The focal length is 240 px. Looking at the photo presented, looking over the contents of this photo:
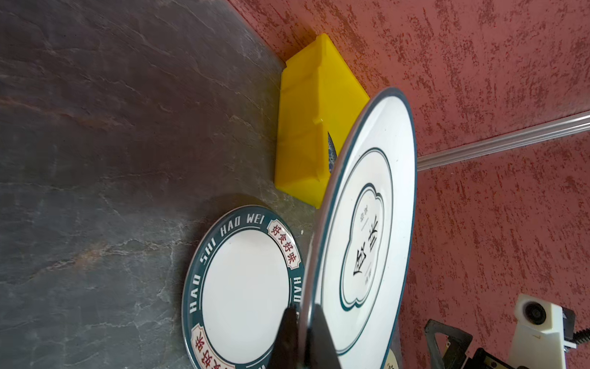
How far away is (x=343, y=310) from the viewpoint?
0.456 feet

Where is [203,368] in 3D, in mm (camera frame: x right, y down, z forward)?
(-80, 151, 221)

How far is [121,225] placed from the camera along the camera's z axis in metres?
0.209

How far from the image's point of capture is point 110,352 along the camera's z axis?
0.189 metres

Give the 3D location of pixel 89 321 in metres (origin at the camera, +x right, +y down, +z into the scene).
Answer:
(-0.148, 0.092, 0.184)

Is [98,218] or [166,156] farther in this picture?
[166,156]

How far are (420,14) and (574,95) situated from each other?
0.464 metres

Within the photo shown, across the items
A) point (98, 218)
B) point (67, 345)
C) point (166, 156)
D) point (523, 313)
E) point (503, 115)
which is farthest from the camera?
point (503, 115)

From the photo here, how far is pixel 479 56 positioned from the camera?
17.85 inches

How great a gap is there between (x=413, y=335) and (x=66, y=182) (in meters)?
0.839

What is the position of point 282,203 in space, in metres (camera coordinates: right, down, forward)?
(-0.018, 0.027, 0.380)

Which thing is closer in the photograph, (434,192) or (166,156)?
(166,156)

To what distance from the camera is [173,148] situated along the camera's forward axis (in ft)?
0.845

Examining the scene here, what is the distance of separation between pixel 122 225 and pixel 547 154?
934mm

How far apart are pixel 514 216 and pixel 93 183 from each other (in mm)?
877

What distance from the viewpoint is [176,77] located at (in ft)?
0.907

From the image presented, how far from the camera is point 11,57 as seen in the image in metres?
0.177

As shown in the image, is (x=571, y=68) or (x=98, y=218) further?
(x=571, y=68)

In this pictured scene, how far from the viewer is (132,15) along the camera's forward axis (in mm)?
250

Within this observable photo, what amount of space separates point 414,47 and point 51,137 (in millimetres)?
523

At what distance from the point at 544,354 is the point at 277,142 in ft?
1.292

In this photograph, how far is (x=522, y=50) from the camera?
43.8 cm

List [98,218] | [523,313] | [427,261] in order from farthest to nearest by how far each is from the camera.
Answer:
[427,261] > [523,313] > [98,218]
